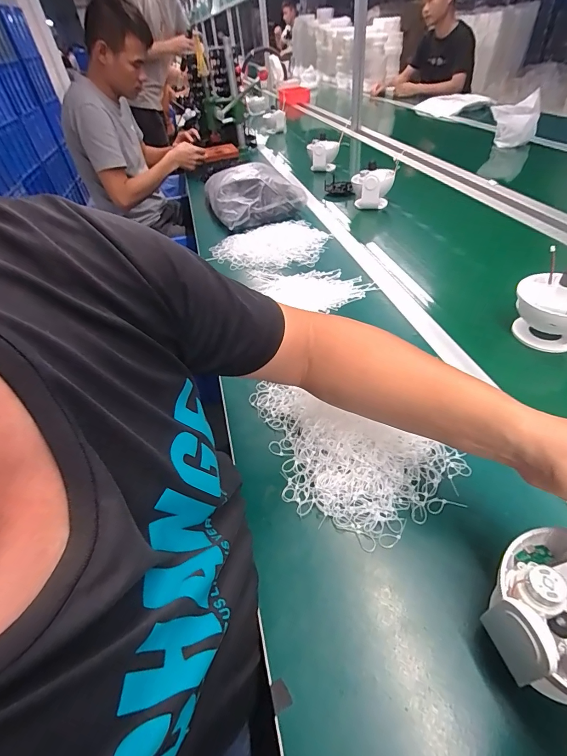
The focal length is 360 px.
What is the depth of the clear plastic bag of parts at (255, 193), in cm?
109.5
